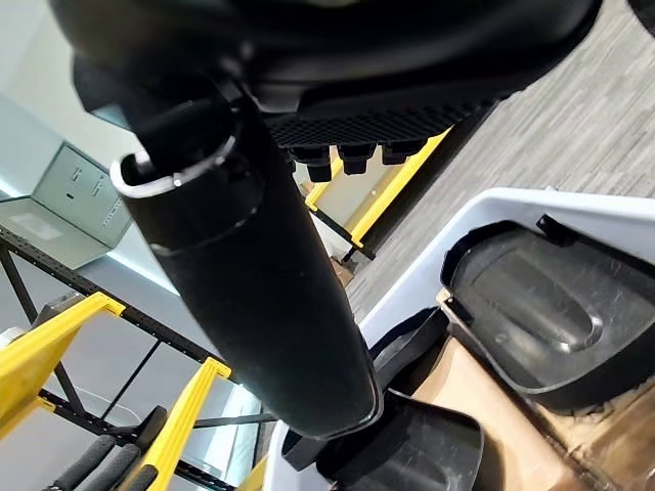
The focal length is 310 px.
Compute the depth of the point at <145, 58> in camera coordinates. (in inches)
Roughly 1.7 inches from the viewpoint.
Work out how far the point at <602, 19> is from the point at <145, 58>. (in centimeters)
My estimate is 215.2 centimeters.
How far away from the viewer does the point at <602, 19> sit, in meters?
The camera is 1.387 meters from the point at <602, 19>.
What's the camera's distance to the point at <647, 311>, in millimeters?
It's 219 millimeters away.
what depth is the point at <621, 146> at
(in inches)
The depth is 34.3 inches.
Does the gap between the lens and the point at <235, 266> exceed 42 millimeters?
Yes.
